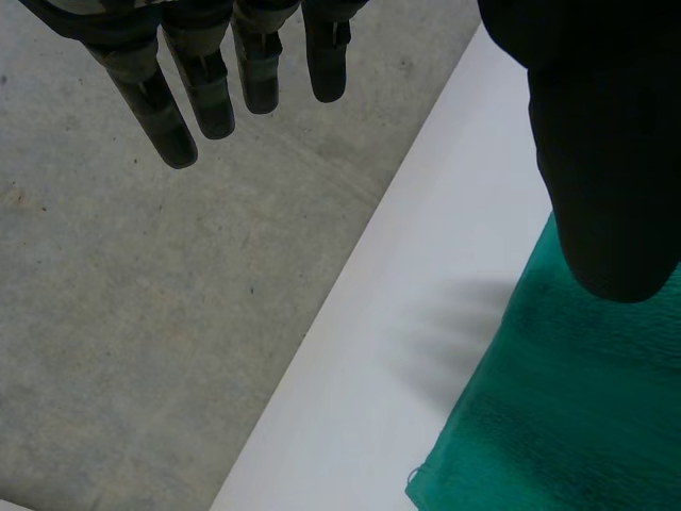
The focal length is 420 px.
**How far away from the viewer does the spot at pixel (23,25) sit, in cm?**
50.9 centimetres.

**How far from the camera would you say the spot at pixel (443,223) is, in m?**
0.431 metres.

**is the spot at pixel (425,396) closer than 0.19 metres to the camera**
No.

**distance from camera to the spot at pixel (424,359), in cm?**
34.4 centimetres.

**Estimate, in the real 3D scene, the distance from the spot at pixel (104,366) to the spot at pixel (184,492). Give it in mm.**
205 millimetres.

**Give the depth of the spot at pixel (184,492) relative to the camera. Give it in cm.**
56.8 centimetres.

